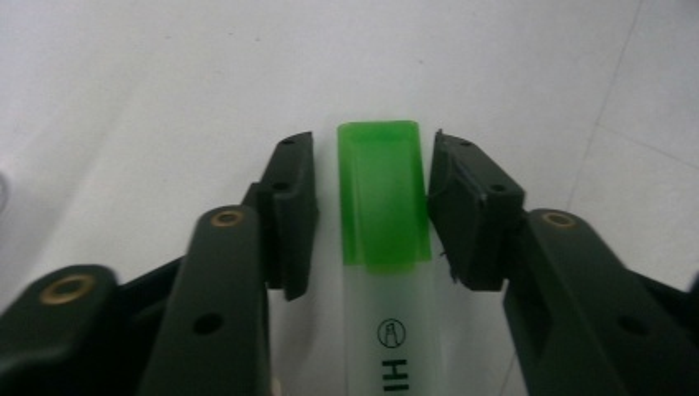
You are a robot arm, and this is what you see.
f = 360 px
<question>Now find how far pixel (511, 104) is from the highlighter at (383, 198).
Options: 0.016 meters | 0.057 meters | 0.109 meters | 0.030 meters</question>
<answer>0.057 meters</answer>
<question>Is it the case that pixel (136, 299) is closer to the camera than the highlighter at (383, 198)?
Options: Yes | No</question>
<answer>Yes</answer>
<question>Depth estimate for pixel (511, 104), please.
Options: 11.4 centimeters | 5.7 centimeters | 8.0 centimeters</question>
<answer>11.4 centimeters</answer>
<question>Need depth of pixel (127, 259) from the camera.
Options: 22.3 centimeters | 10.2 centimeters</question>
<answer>10.2 centimeters</answer>
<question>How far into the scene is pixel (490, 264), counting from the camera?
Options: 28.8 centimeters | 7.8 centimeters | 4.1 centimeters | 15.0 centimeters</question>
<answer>7.8 centimeters</answer>
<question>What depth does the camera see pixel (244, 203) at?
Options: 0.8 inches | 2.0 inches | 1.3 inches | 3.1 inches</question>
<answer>3.1 inches</answer>
